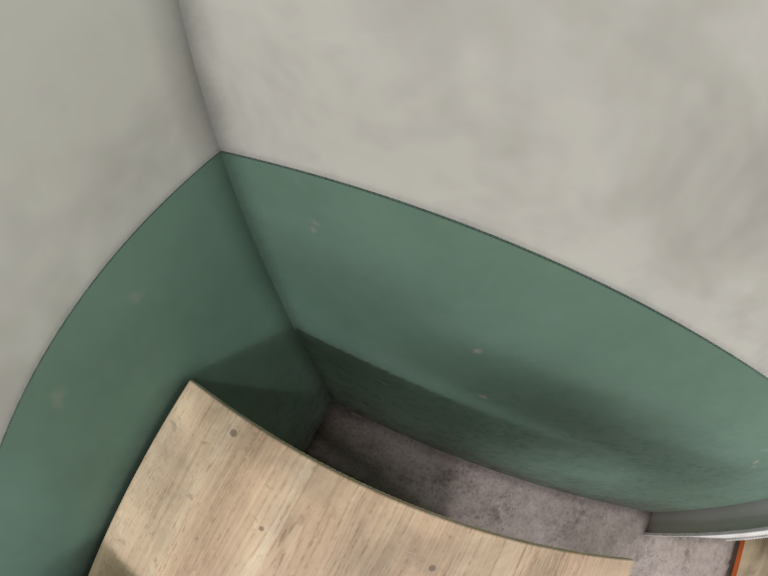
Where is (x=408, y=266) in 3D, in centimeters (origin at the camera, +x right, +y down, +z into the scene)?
(2.3, -2.1, 30.8)

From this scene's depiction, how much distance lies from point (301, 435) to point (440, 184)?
1000 millimetres

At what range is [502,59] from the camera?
0.13 m

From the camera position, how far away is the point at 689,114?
95mm

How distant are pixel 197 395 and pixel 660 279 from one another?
1.619 feet

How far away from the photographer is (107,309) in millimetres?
221

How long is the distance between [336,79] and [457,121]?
0.09 m

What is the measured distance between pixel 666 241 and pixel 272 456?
1.366 ft

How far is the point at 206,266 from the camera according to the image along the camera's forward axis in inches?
13.42

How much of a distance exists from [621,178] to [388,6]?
0.17 metres

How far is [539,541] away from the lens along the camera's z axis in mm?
895

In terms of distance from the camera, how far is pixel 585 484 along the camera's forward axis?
76.5 centimetres

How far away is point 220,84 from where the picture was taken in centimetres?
21.8

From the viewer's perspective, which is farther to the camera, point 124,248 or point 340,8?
point 124,248

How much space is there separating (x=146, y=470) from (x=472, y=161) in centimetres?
48.3

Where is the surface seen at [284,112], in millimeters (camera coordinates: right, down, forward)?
(-79, -139, 222)

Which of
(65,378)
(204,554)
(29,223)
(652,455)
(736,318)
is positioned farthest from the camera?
(652,455)

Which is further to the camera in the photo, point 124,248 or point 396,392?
point 396,392

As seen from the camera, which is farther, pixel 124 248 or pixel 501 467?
pixel 501 467

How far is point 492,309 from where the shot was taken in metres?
0.30

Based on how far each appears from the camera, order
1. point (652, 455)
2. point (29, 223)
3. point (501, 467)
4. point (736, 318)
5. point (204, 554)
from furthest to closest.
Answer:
point (501, 467), point (652, 455), point (204, 554), point (736, 318), point (29, 223)

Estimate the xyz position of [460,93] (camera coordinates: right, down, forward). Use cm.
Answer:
(4.4, -11.1, 15.9)

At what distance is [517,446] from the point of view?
0.66m
